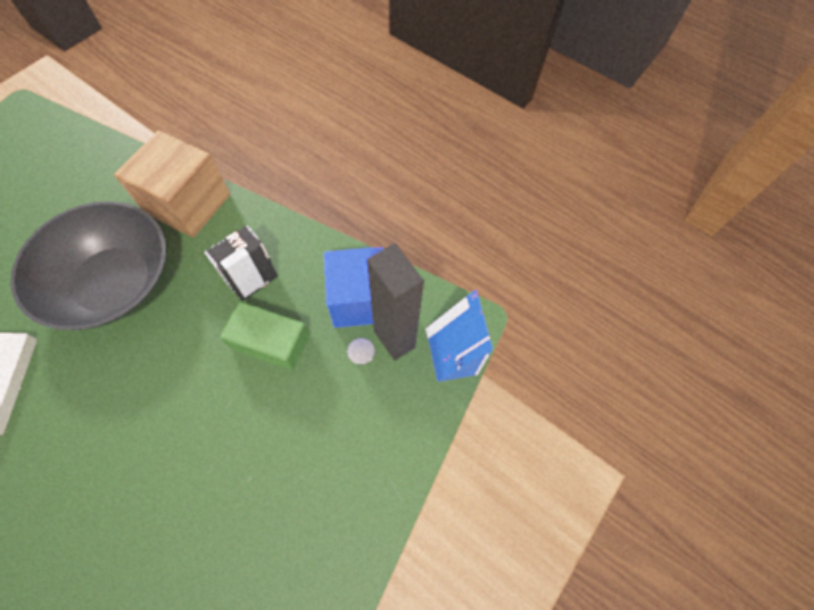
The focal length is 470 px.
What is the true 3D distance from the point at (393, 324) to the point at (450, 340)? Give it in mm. 71
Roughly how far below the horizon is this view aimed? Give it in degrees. 66
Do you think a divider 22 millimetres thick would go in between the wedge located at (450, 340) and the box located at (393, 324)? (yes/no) No
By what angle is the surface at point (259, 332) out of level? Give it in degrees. 0
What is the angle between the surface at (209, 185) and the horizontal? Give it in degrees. 90
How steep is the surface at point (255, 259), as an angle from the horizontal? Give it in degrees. 89
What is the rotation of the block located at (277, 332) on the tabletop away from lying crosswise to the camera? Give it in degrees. 19
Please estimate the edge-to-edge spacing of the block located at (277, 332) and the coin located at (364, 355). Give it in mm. 35
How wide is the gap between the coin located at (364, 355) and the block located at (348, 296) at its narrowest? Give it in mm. 13
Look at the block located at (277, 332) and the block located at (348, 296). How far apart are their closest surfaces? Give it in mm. 21
